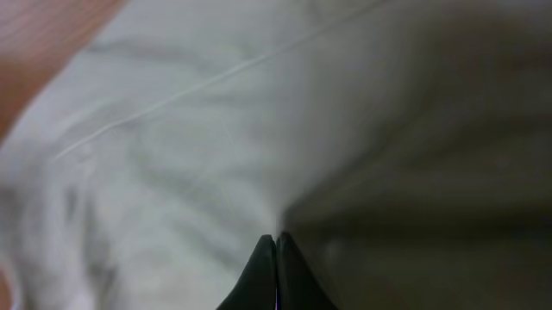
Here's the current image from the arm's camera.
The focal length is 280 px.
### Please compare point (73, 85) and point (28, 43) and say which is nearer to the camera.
point (73, 85)

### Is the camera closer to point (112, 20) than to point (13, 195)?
yes

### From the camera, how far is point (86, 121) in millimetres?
191 mm

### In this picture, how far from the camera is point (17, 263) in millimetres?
332 mm

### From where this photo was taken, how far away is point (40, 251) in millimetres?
277 mm

